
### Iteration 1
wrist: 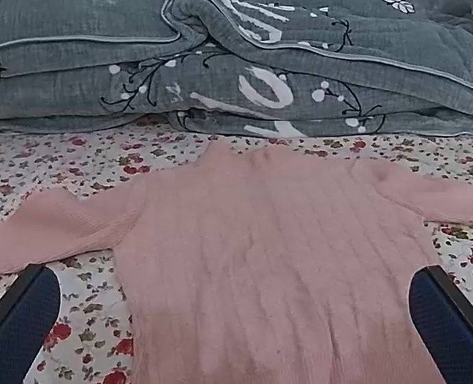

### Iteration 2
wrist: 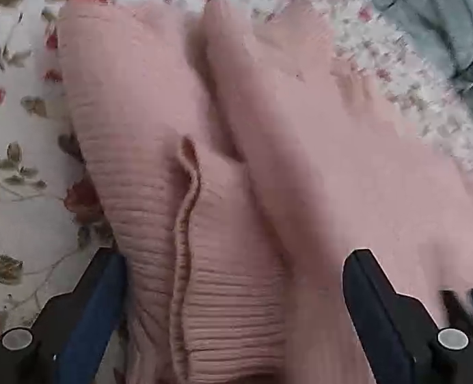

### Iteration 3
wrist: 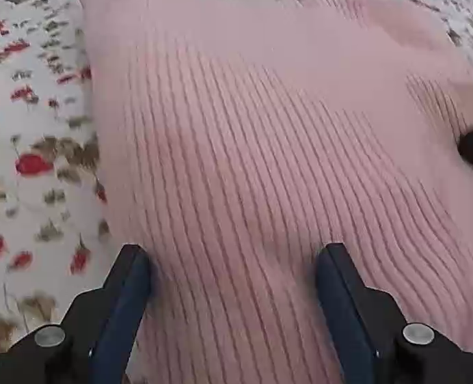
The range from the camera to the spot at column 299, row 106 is 6.3 inches.
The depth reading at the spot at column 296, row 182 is 5.4 inches.
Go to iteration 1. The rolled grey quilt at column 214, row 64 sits 27.4 inches from the camera.
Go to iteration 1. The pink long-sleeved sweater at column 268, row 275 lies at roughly 16.9 inches from the camera.
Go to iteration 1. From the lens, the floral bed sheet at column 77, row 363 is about 13.5 inches away.
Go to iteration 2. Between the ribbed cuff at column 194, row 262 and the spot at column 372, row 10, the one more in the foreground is the ribbed cuff at column 194, row 262.
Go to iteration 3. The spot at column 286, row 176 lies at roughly 5.4 inches from the camera.
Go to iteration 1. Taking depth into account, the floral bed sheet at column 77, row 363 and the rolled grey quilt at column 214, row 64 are 20.7 inches apart.
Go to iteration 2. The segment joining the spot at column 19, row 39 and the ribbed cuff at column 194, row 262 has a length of 4.4 inches.
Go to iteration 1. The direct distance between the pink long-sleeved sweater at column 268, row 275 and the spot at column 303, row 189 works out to 7.4 inches.
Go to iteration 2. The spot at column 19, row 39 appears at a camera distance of 5.6 inches.
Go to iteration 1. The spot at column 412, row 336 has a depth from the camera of 13.9 inches.
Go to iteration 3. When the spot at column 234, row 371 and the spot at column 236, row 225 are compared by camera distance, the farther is the spot at column 236, row 225.
